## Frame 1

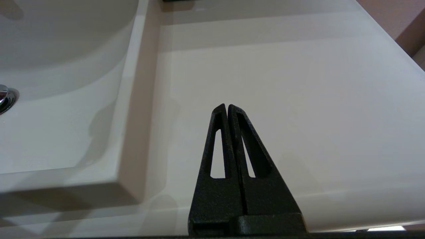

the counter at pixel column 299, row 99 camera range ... 0.282 m
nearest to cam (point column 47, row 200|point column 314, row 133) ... Point column 47, row 200
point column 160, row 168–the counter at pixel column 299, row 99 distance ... 0.195 m
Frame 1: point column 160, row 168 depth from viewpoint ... 0.236 m
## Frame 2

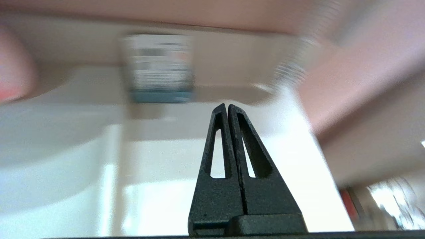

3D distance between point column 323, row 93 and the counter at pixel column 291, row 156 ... 0.267 m
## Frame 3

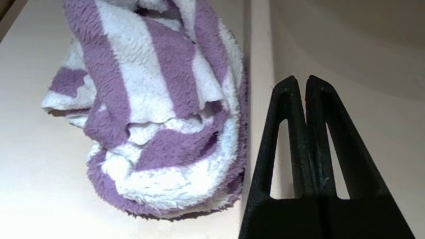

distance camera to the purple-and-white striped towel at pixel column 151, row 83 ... 0.230 m
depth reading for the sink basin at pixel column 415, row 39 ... 0.375 m
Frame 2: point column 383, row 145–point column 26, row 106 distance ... 0.933 m
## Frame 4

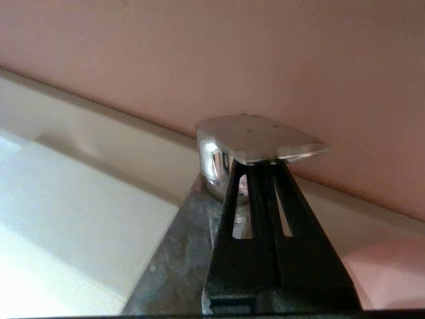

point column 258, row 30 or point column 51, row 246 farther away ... Point column 51, row 246
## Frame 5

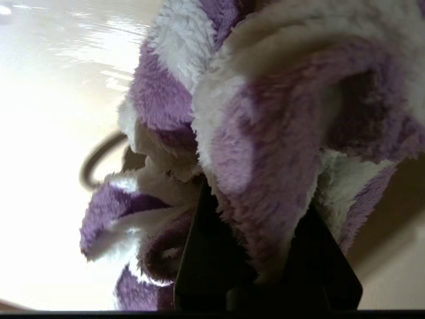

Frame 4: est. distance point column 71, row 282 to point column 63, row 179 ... 0.122 m
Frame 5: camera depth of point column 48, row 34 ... 0.146 m
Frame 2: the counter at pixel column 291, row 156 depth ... 0.423 m
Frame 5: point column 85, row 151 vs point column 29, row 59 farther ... Point column 85, row 151
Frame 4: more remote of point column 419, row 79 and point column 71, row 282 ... Point column 71, row 282
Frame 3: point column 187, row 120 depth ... 0.223 m
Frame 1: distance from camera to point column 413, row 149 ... 0.234 m
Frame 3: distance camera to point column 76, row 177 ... 0.260 m
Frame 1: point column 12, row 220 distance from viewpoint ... 0.207 m
